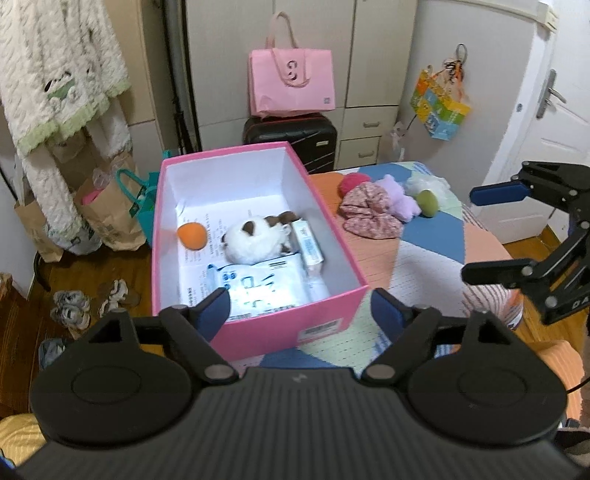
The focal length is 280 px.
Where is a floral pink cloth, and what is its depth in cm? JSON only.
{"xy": [363, 207], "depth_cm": 44.4}
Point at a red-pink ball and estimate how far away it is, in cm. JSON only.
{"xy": [351, 180], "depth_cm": 49.4}
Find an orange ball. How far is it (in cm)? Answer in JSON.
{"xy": [191, 234], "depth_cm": 38.6}
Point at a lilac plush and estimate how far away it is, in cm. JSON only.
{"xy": [404, 207], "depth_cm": 45.8}
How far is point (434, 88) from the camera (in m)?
0.918
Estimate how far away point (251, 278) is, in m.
0.334
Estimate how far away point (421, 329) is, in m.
0.078
